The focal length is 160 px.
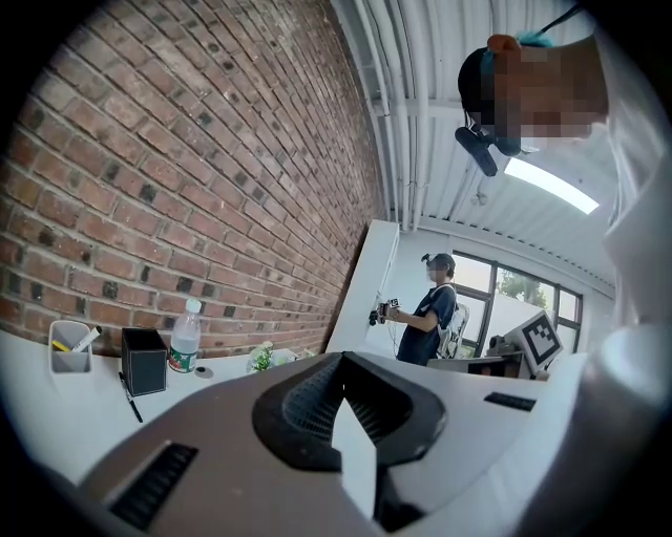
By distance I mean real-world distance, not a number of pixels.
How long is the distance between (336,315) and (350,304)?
8.67 inches

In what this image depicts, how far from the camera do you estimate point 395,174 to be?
5.112ft

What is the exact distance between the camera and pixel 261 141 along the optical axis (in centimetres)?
41.5

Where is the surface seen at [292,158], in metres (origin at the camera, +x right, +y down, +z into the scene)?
(-0.179, -0.447, 0.552)

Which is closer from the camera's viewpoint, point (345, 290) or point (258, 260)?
point (258, 260)

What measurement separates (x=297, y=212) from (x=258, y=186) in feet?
0.734

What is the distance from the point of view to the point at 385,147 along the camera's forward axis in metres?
1.351

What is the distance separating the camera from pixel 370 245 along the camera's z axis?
4.541ft

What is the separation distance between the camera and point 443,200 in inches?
76.32

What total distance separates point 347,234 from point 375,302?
598 mm

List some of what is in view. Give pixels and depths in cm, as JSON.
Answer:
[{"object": "flowers", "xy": [261, 357], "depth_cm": 34.3}]

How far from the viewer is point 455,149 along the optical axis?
1166mm

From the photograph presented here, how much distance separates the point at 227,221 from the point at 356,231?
1.067m

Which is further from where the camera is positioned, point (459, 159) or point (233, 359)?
point (459, 159)

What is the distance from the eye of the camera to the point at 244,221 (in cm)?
46.6

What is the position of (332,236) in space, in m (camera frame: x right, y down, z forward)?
(-0.030, -0.210, 0.998)

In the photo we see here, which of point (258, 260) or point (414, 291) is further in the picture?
point (414, 291)

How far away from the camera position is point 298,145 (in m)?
0.552
